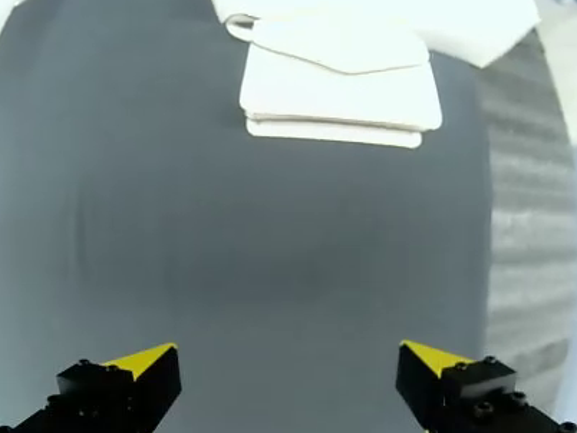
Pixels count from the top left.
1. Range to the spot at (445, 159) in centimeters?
The camera is 32.7 centimeters from the spot at (445, 159).
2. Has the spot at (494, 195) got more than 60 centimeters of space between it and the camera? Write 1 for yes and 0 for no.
0
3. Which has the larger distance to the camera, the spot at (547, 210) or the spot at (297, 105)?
Looks like the spot at (547, 210).
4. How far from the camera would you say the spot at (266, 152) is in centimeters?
It's about 32.7 centimeters away.
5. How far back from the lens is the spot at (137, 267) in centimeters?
31.6 centimeters.
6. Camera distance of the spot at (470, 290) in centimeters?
Somewhere near 31.5 centimeters.
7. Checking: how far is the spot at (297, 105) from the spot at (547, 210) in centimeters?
Looks like 38.2 centimeters.
